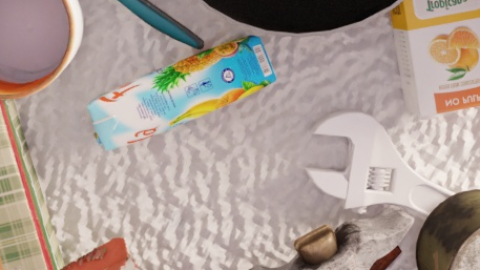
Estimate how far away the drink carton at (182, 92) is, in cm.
64.8
